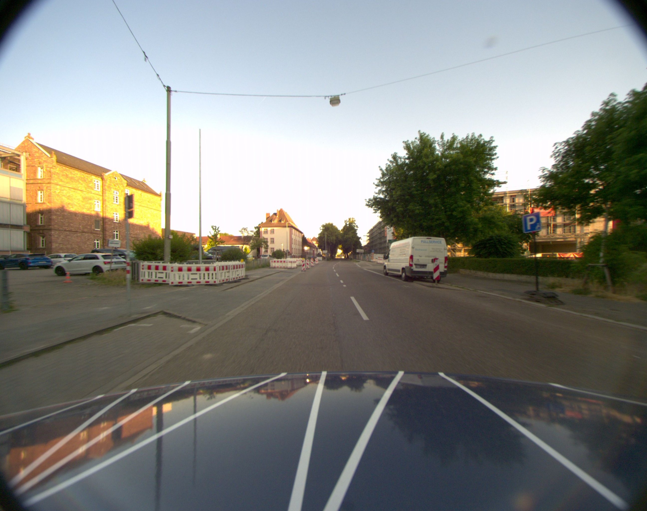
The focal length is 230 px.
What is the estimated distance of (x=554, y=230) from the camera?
40410 mm

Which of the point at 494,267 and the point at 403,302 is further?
the point at 494,267

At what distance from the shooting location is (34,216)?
38059mm

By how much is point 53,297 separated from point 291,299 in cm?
887

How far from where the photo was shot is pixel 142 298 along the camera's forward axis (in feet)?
29.0

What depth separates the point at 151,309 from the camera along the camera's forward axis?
7.13 metres

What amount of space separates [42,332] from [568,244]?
63.8 metres

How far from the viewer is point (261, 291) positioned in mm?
10945

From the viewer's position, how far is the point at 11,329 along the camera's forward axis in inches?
202

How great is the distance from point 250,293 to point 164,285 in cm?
470

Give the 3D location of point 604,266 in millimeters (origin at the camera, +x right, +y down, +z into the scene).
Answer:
(9673, 287, 7864)

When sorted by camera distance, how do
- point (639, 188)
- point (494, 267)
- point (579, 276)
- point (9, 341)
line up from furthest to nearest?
point (494, 267), point (579, 276), point (639, 188), point (9, 341)

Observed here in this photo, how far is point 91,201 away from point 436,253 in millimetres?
60275

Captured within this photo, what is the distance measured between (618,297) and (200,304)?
14155 mm

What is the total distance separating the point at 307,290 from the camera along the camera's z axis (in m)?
11.1

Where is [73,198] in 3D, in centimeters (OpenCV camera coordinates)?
(-4476, -1055, 4049)

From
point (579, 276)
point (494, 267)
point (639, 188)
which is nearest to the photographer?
point (639, 188)

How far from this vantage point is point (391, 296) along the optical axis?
29.1 ft

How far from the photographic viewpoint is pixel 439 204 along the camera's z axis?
16.8 meters

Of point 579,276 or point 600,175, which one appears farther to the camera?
point 579,276

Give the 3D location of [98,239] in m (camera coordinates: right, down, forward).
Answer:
(-44.80, -3.61, 45.02)

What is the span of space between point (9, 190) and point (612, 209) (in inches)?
2376

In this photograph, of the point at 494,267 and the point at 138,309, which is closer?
the point at 138,309
